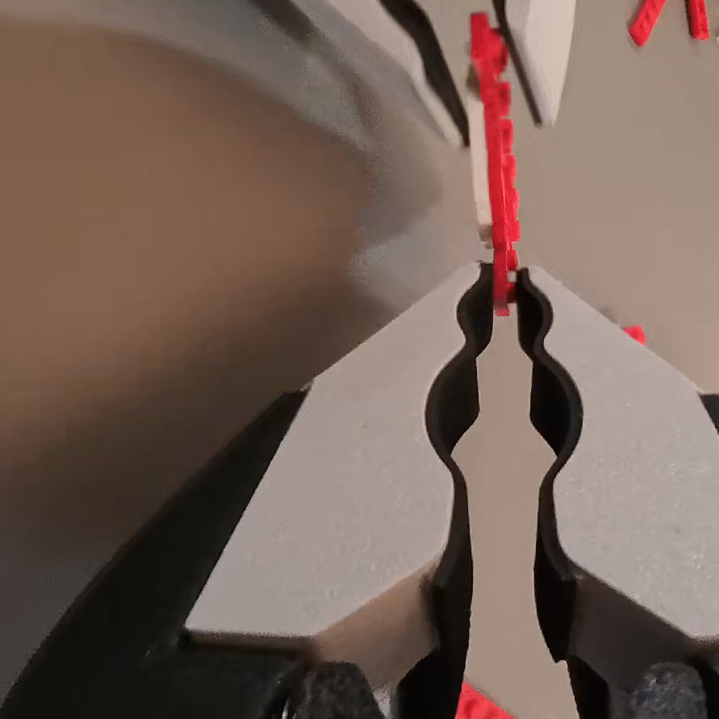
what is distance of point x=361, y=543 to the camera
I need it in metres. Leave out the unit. 0.077
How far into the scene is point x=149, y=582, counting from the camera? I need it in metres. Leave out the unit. 0.078
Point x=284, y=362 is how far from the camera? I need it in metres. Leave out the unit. 0.145
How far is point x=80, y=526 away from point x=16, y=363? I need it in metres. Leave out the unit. 0.029
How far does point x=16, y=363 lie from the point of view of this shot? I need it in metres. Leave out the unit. 0.121
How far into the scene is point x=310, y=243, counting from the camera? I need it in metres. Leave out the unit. 0.149
